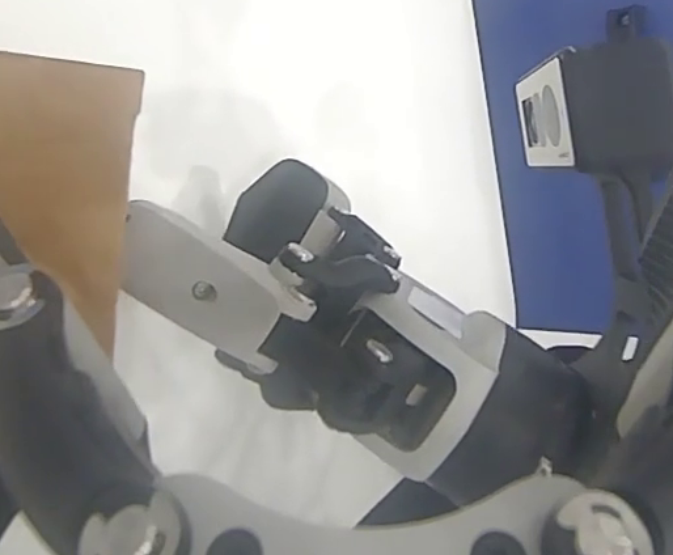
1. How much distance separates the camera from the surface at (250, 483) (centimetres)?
Estimated at 30.8 centimetres.
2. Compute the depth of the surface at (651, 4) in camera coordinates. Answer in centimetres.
It's about 44.1 centimetres away.
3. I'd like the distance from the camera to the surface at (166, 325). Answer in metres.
Somewhere near 0.268 metres.
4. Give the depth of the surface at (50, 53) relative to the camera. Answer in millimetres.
The camera is 219 millimetres from the surface at (50, 53).
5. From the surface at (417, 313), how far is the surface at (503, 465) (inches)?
Just about 2.0 inches.
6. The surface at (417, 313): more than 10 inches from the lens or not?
No
